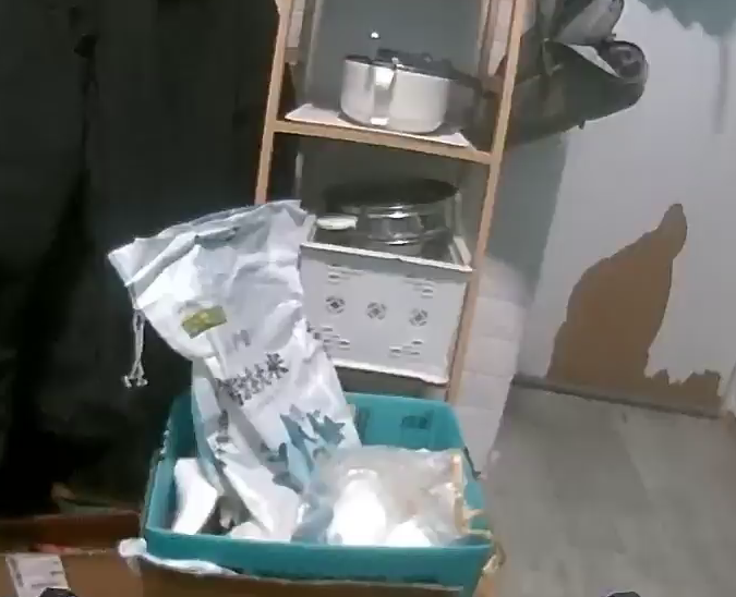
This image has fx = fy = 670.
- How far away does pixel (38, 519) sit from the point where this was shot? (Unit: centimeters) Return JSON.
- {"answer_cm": 84.4}
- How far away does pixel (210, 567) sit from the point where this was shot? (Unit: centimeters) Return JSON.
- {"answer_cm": 60.6}
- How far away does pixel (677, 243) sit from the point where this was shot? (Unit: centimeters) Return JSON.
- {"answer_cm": 168.2}
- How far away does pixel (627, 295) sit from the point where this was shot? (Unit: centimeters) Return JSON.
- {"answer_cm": 174.5}
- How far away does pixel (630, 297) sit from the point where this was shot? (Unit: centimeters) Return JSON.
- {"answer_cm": 174.3}
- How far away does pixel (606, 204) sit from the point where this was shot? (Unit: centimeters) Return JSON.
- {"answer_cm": 165.8}
